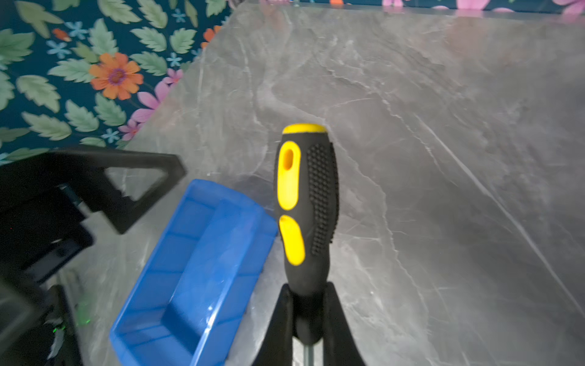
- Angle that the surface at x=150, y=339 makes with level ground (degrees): 86 deg
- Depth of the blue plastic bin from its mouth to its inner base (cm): 5.8 centimetres
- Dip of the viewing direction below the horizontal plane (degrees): 58 deg
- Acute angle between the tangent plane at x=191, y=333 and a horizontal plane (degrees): 1 deg
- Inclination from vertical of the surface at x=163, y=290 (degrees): 0 deg
